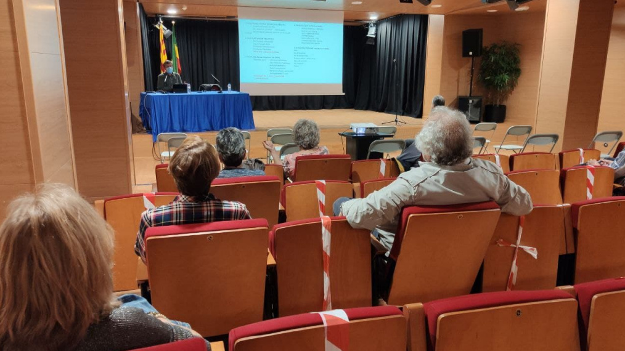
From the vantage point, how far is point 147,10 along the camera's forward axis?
11409 mm

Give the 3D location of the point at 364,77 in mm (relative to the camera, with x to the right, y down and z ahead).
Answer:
(1828, -3429, 15125)

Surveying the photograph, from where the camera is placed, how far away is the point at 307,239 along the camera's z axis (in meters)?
1.88

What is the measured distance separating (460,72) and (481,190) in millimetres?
9829

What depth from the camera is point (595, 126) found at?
7246mm

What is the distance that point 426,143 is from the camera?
2139 mm

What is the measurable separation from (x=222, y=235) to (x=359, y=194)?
167 centimetres

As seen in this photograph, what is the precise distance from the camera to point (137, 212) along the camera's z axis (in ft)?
7.75

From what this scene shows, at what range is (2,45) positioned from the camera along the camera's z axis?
245cm

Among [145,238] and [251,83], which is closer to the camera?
[145,238]

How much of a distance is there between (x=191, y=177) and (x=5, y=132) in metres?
1.45

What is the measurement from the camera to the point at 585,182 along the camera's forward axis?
3.16 meters

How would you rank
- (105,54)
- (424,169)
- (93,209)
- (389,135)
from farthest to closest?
(389,135) → (105,54) → (424,169) → (93,209)

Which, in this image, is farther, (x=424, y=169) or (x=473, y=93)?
(x=473, y=93)

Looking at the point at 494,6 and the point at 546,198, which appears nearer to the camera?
the point at 546,198

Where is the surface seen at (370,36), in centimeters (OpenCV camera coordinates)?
(186, -445, 1374)

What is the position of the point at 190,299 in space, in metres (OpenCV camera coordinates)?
(-0.49, 0.50, 1.75)

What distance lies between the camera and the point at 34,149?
8.62ft

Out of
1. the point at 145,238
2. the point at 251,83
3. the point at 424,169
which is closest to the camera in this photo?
the point at 145,238

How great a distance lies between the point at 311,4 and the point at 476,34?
4132 mm

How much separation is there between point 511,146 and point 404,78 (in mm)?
5963

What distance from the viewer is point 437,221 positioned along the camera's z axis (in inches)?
71.9

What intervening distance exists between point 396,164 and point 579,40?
5.15m
